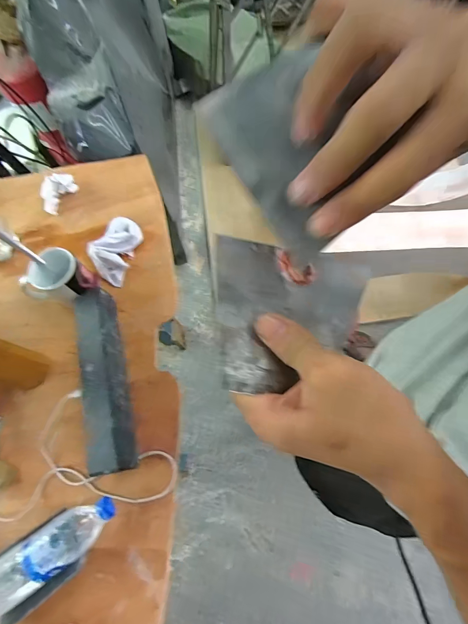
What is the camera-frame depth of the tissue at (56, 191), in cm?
73.3
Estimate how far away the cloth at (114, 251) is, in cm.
66.8
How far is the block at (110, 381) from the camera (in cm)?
54.5
